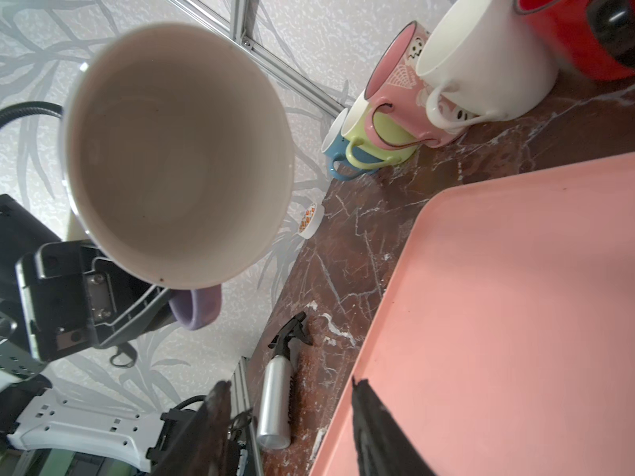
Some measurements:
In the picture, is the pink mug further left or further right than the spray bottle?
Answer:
right
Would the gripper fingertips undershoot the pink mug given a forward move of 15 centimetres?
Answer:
Yep.
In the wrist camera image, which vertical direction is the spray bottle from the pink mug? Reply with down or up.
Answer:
down
